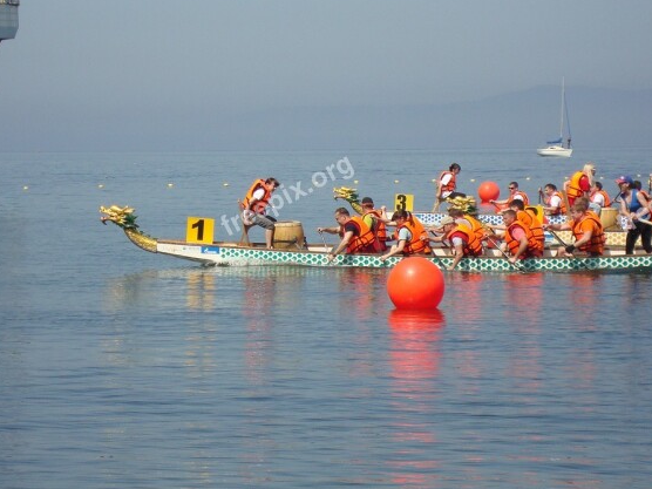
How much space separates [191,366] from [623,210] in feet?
55.1

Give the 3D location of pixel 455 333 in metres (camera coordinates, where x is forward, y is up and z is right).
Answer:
(25.15, -1.64, 2.38)

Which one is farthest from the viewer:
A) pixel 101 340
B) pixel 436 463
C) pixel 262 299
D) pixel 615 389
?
pixel 262 299

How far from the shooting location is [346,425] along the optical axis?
17.5 metres

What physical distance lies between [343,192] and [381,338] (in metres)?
12.4

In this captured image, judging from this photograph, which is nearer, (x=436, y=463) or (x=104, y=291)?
(x=436, y=463)

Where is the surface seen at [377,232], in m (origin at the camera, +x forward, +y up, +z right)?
(33.45, 0.29, 1.25)

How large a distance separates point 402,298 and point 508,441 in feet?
36.0

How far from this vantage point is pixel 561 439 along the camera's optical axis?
55.0 ft

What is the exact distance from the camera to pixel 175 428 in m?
17.3

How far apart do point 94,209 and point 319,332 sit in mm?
51155

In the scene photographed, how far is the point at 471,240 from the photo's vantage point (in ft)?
107

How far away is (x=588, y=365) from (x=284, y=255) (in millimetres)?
13251

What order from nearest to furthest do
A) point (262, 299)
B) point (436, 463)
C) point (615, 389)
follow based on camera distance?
point (436, 463)
point (615, 389)
point (262, 299)

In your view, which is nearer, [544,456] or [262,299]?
[544,456]

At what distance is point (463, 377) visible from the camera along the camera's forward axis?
20.9 metres

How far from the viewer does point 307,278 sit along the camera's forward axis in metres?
33.4

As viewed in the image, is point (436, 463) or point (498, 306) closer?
point (436, 463)

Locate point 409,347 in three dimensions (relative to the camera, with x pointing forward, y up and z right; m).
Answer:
(23.66, -1.78, 1.45)

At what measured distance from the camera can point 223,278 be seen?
33.7 m

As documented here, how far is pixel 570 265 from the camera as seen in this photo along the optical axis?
109 ft

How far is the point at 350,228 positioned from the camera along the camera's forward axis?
32912 mm

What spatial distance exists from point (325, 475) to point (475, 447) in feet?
7.22
